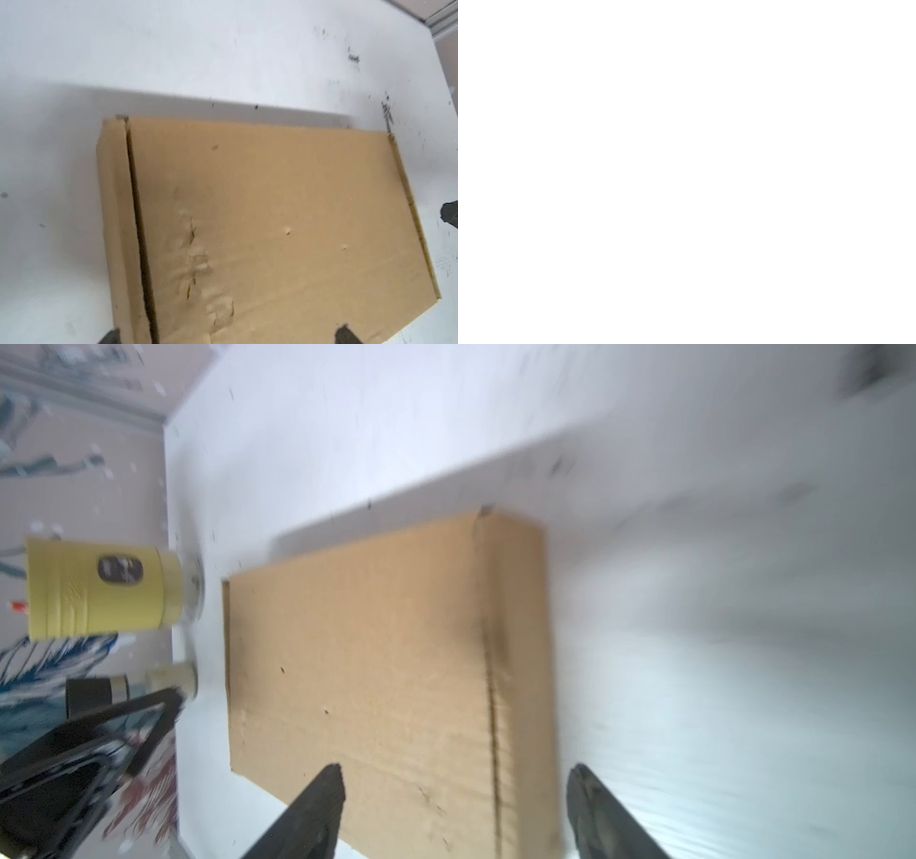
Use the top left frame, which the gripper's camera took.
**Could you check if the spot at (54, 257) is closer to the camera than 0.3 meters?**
yep

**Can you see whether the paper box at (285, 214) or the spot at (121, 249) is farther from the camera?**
the paper box at (285, 214)

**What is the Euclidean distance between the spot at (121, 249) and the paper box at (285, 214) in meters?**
about 0.107 meters

